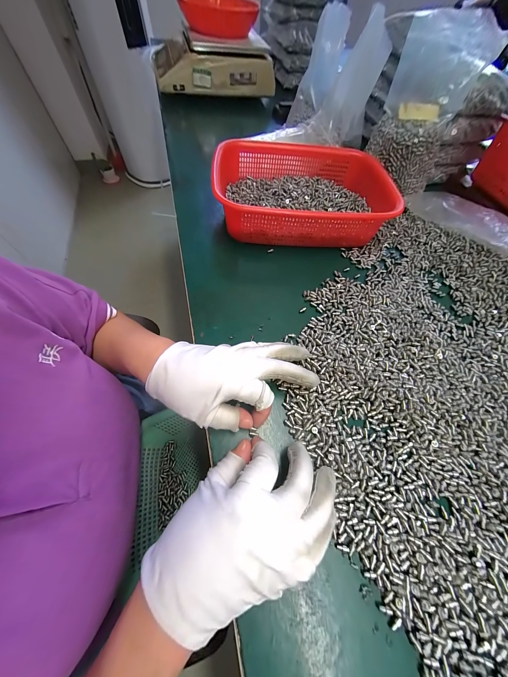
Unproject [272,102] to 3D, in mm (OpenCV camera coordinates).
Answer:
(62, -761, 721)

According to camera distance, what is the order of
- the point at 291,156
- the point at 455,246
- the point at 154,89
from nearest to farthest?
the point at 455,246, the point at 291,156, the point at 154,89

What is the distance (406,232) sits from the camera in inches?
15.71

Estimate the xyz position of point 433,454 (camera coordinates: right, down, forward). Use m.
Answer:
(0.183, 0.118, 0.226)

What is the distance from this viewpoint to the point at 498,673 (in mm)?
159

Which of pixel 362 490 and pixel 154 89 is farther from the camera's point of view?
pixel 154 89

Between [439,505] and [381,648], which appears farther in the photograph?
[439,505]

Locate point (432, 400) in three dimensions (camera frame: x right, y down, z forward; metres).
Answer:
(0.198, 0.069, 0.246)

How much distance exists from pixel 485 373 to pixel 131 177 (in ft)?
8.677

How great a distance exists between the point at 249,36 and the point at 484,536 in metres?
1.294

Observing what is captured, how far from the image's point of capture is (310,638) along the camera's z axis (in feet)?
0.538

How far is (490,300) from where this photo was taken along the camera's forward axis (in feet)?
1.083

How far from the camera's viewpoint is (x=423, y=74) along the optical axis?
385mm

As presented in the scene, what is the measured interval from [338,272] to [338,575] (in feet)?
1.129

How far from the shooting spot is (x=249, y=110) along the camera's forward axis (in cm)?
69.6

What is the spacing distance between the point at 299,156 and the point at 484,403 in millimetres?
480

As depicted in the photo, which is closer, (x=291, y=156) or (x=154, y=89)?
(x=291, y=156)

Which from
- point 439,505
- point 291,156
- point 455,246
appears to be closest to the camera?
point 439,505

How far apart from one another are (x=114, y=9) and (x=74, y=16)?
37.7 centimetres

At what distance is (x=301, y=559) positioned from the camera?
15.5cm

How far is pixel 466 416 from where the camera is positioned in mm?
240

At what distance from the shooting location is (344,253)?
1.229 feet

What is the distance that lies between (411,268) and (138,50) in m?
2.288
